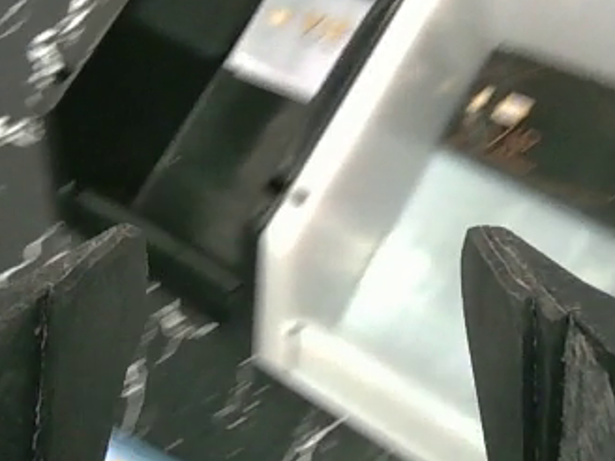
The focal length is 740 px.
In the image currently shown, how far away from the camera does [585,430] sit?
0.08 m

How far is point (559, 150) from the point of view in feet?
0.96

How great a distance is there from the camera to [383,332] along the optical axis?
0.30m

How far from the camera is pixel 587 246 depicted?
284 millimetres

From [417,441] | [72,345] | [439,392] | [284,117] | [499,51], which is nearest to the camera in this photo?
[72,345]

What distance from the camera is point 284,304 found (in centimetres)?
26.2

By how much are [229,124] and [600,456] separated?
0.976 ft

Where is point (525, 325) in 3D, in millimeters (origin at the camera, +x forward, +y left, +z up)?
(102, -30, -13)

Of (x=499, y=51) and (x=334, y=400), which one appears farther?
(x=499, y=51)

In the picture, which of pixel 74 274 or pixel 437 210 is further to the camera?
pixel 437 210

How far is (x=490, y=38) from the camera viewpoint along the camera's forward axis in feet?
1.02

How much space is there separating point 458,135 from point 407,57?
0.07 metres

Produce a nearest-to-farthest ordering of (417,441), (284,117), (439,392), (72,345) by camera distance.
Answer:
(72,345), (417,441), (439,392), (284,117)

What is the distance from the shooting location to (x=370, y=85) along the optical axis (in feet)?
0.82

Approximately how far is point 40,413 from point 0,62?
381 millimetres

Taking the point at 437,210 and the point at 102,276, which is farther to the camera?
the point at 437,210

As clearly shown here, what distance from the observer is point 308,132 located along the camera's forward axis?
0.836 ft

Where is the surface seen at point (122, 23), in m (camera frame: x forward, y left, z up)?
(0.304, 0.077, 0.086)

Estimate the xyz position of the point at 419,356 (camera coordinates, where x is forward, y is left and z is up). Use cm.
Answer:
(29.6, -4.4, -4.9)

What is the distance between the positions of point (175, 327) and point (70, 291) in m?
0.24

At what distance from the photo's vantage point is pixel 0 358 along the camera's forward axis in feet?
0.28

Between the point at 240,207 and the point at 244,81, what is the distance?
6.5 centimetres

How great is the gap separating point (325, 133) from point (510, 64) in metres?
0.11
